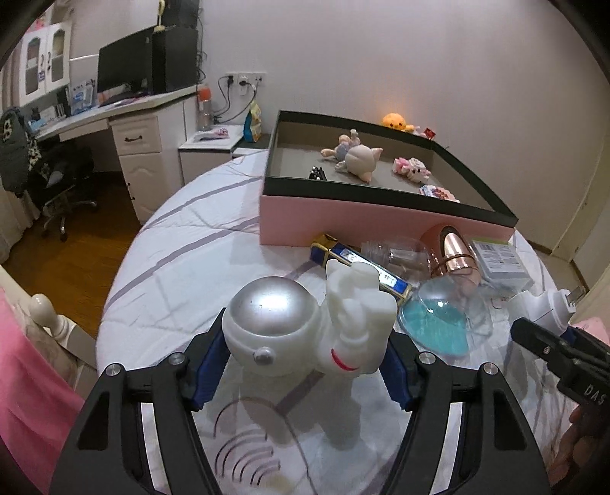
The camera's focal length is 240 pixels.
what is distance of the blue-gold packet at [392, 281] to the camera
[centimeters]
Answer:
Roughly 15.1 centimeters from the viewpoint.
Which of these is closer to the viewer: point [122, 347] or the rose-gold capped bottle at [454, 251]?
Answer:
Point [122, 347] is nearer the lens.
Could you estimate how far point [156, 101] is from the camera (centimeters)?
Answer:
Somewhere near 70.4 centimeters.
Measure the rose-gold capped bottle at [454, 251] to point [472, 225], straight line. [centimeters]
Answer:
Roughly 5.5 centimeters.
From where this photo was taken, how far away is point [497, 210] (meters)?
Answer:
Looks like 0.212 meters.
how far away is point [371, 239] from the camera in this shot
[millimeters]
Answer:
Roughly 186 millimeters.
